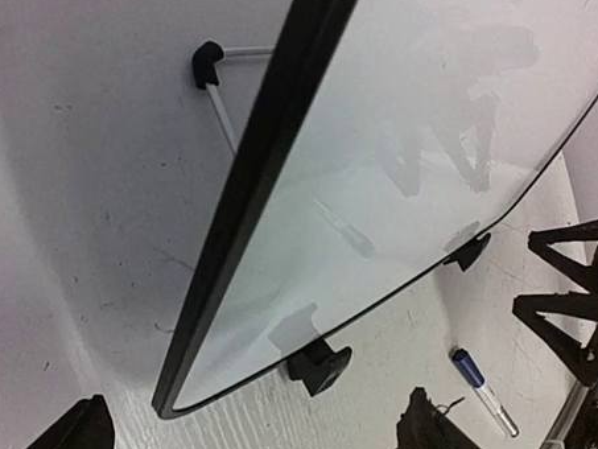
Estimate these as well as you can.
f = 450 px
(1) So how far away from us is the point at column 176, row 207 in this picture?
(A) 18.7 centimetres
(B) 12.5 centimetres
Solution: A
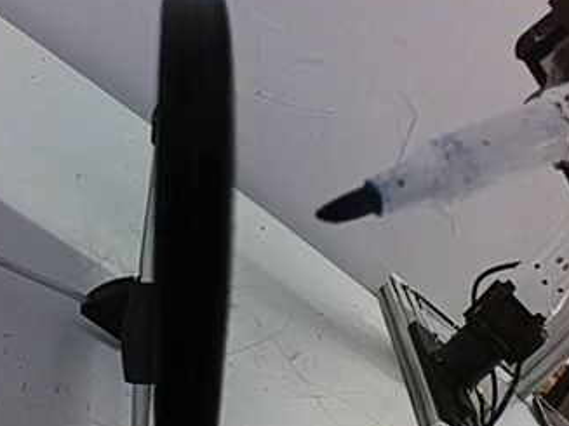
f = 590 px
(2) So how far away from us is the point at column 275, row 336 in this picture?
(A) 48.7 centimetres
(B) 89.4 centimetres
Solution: A
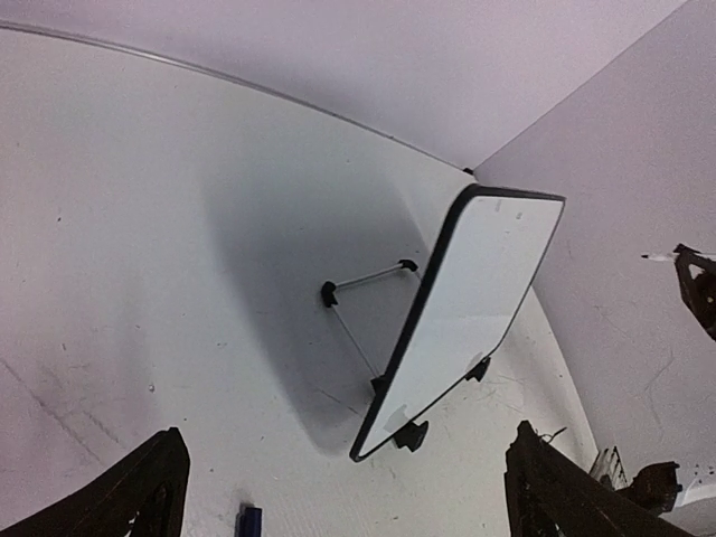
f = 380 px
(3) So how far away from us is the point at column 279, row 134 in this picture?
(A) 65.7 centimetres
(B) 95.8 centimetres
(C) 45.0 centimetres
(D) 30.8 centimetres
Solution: C
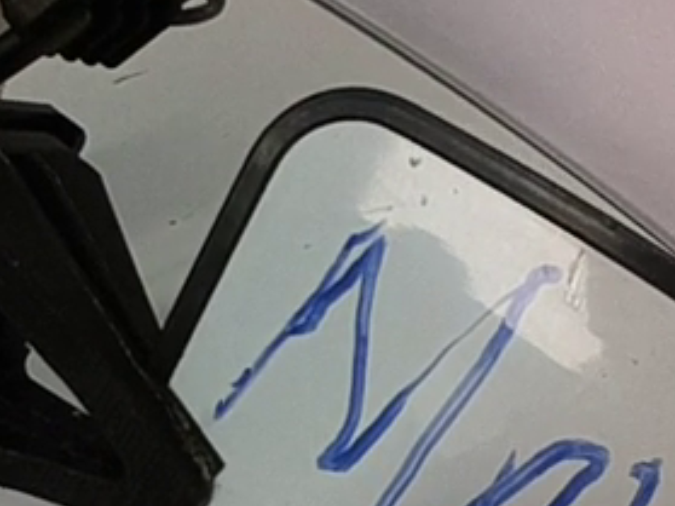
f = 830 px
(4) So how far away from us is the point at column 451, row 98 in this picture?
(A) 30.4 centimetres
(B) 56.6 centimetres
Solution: B
